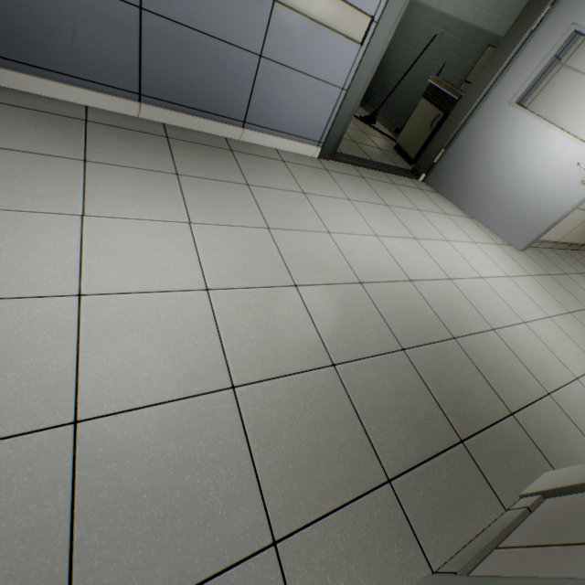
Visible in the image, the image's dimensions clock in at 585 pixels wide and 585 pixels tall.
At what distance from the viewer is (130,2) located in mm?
1783

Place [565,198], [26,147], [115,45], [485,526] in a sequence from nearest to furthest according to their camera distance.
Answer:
[485,526] < [26,147] < [115,45] < [565,198]

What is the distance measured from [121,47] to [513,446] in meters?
3.32

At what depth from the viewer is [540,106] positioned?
3.44m

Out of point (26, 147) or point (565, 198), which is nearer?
point (26, 147)

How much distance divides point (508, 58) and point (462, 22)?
1770 millimetres

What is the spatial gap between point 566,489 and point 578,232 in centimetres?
454

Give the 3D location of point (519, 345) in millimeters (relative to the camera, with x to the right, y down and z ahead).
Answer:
(1674, 394, 2156)

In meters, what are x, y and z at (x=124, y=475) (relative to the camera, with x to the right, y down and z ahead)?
(-0.49, 0.54, 0.86)

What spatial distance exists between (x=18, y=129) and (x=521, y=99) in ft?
16.0

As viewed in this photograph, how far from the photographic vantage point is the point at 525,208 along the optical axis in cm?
332

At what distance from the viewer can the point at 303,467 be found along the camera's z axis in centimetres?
105

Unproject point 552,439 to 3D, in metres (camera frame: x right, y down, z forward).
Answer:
(1.46, 0.82, 1.64)

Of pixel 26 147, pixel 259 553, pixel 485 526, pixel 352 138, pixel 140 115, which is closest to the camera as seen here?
pixel 259 553

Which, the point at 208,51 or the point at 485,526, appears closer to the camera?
the point at 485,526

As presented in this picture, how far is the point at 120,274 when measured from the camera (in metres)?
1.29

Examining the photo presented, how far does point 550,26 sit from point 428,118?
1339 mm

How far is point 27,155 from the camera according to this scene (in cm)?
154

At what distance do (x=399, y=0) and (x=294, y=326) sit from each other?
2.67 m

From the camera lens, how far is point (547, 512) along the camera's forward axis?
3.60 ft

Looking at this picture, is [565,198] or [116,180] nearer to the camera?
[116,180]

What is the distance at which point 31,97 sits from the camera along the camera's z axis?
1893mm

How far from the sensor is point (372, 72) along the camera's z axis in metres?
2.62
